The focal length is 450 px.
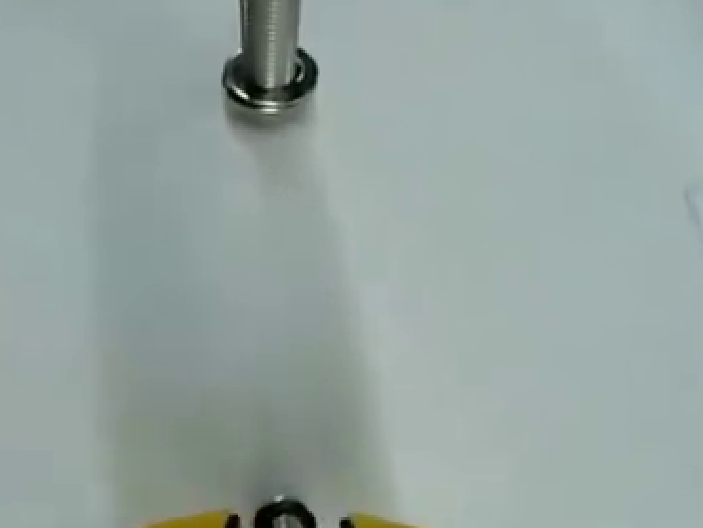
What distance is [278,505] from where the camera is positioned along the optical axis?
123mm

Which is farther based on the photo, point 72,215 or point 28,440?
point 72,215

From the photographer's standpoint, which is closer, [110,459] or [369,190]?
[110,459]

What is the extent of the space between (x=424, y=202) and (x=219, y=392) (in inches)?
4.02

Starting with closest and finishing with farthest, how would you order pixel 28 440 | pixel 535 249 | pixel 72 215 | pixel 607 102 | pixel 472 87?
pixel 28 440 → pixel 72 215 → pixel 535 249 → pixel 472 87 → pixel 607 102

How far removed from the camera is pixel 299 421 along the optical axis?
13.5cm

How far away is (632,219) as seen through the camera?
0.197m

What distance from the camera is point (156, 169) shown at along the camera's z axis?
15.6 cm

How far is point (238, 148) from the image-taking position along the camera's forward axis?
165mm

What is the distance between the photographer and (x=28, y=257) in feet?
0.441

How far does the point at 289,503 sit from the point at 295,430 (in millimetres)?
24

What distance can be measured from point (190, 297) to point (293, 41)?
9.4 cm

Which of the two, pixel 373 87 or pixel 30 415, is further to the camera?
pixel 373 87

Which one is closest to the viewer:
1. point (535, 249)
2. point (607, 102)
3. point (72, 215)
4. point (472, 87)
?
point (72, 215)

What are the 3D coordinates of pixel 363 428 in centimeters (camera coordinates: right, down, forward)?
(0.5, 5.3, 13.8)

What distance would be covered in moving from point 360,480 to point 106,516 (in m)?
0.085

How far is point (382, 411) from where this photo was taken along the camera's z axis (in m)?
0.141

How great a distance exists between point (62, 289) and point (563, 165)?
220 mm

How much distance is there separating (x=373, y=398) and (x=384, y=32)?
17.3 cm

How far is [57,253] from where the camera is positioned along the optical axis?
0.137 meters

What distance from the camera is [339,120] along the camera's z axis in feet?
0.582

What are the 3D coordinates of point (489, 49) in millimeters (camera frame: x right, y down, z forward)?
(78, -117, 216)

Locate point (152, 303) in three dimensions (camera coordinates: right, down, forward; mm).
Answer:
(-66, 12, 138)
